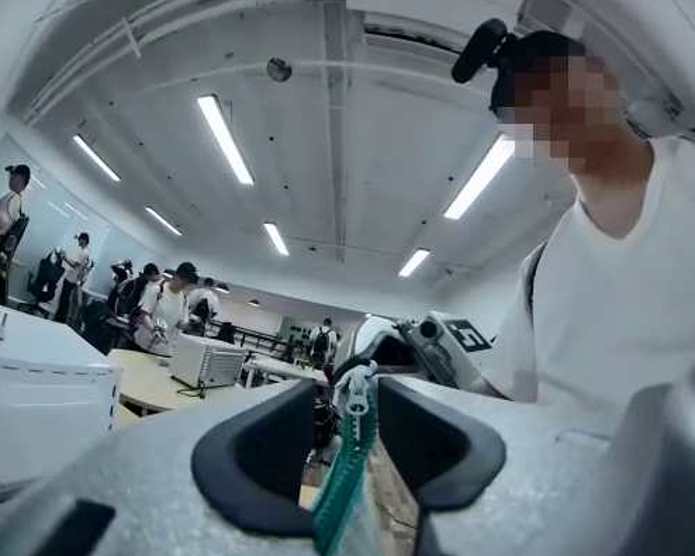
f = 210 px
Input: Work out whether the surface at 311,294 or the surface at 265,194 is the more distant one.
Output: The surface at 311,294 sits farther back.
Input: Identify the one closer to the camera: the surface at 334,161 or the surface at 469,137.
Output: It looks like the surface at 469,137 is nearer.
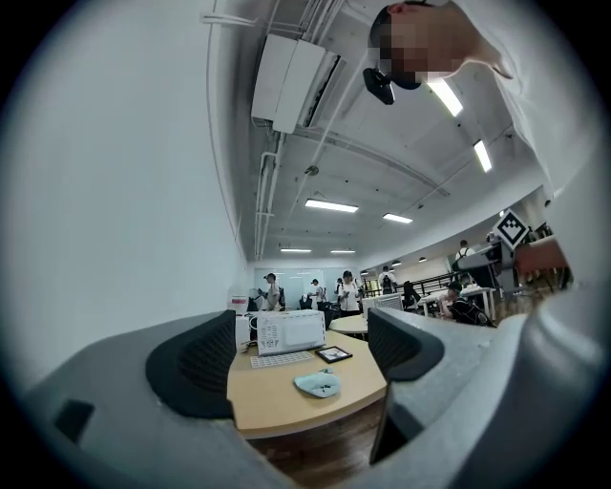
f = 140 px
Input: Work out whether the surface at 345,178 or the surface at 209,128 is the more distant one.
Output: The surface at 345,178 sits farther back.
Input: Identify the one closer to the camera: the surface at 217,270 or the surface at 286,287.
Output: It looks like the surface at 217,270 is nearer.
